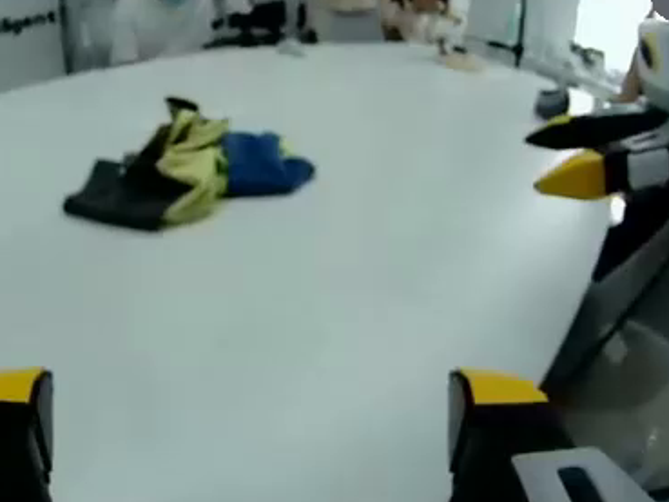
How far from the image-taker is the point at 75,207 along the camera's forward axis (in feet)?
1.023

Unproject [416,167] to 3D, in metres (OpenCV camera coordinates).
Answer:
(0.098, -0.094, 0.440)

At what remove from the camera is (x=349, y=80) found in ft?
2.376

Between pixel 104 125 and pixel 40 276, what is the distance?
1.122ft

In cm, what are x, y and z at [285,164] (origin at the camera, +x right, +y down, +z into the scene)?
(-5.1, -9.2, 40.1)

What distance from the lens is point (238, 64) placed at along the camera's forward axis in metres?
0.806

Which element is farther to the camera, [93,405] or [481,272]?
[481,272]

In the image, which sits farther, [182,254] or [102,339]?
[182,254]

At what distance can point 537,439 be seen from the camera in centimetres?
7.9

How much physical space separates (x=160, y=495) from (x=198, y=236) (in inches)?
8.33

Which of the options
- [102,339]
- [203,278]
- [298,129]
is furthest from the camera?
[298,129]

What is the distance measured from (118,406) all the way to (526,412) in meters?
0.200

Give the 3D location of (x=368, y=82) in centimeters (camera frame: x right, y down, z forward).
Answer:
(8.0, -33.4, 72.9)

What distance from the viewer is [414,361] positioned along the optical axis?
236mm

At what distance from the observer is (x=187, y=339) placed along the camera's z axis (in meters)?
0.227

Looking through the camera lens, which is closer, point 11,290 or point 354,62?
point 11,290

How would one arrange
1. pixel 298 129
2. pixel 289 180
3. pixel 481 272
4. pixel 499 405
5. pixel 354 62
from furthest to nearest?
pixel 354 62 > pixel 298 129 > pixel 289 180 > pixel 481 272 > pixel 499 405

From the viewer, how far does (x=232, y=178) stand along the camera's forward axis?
14.26 inches

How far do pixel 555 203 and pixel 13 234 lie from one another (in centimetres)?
58.8

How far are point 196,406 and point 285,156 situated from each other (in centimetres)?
30.9

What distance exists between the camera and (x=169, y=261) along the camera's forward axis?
28.0 cm

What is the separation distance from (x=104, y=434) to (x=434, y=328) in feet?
0.706

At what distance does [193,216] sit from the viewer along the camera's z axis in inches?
12.86
